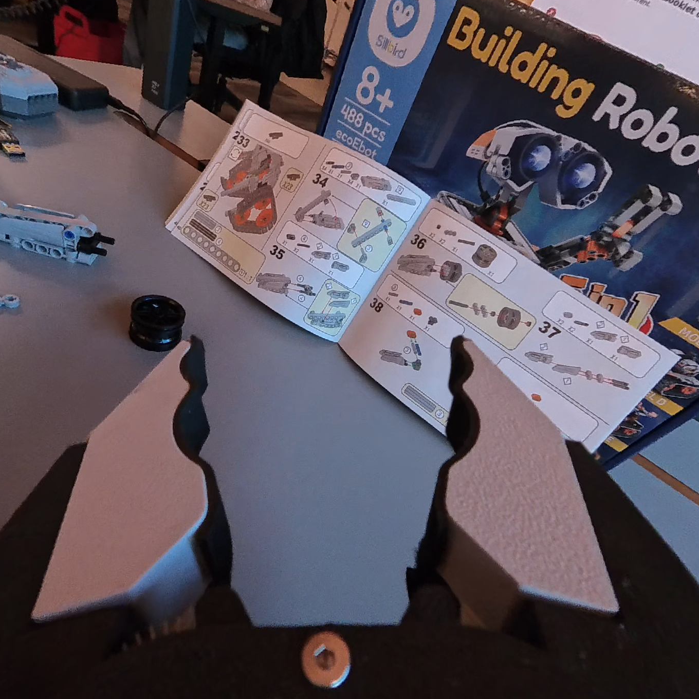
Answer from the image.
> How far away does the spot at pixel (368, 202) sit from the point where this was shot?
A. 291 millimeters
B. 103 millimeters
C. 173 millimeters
A.
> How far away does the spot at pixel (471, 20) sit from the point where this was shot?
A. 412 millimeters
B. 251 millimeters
B.
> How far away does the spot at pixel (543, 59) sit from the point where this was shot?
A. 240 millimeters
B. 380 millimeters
A.
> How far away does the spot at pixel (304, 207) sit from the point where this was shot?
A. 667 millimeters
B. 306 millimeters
B.
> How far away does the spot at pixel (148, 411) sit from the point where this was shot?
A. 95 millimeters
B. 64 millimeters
A.
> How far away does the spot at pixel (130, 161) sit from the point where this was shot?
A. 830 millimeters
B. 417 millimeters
B.
